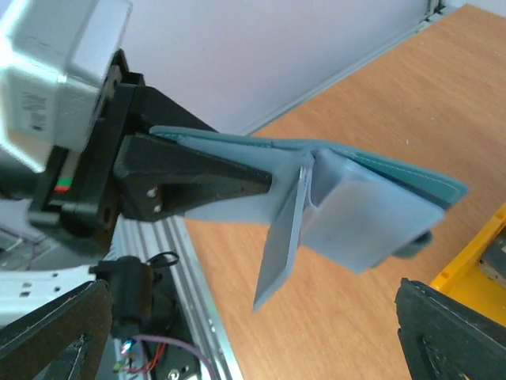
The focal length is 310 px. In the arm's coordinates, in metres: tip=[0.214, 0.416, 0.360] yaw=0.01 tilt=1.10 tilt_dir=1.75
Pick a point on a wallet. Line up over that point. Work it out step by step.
Wallet: pixel (360, 207)
Spot straight below the gripper: (346, 378)
Error right in the picture ~ 0.041 m
Error up in the picture ~ 0.058 m
Picture right, in the arm's axes = (cos(yaw), sin(yaw)) = (cos(0.01), sin(0.01)) = (1.000, 0.010)
Picture up, in the arm's axes = (-sin(yaw), cos(yaw)) = (-0.010, 1.000)
Move = error right * picture right + error up * picture up = 0.041 * (1.000, 0.010) + 0.058 * (-0.010, 1.000) = (0.040, 0.058) m
New position = tip + move = (0.214, 0.416) + (0.040, 0.058) = (0.254, 0.474) m
Length of the move = sqrt(0.040**2 + 0.058**2) = 0.070 m
Lined up to begin with (within 0.02 m)? 0.070 >= 0.02, so no
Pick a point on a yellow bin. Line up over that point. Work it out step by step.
Yellow bin: pixel (462, 281)
Spot straight below the gripper: (346, 378)
Error right in the picture ~ 0.154 m
Error up in the picture ~ 0.096 m
Picture right, in the arm's axes = (cos(yaw), sin(yaw)) = (cos(0.01), sin(0.01)) = (1.000, 0.010)
Picture up, in the arm's axes = (-sin(yaw), cos(yaw)) = (-0.010, 1.000)
Move = error right * picture right + error up * picture up = 0.154 * (1.000, 0.010) + 0.096 * (-0.010, 1.000) = (0.153, 0.098) m
New position = tip + move = (0.214, 0.416) + (0.153, 0.098) = (0.367, 0.514) m
Length of the move = sqrt(0.153**2 + 0.098**2) = 0.182 m
Lined up to begin with (within 0.02 m)? 0.182 >= 0.02, so no
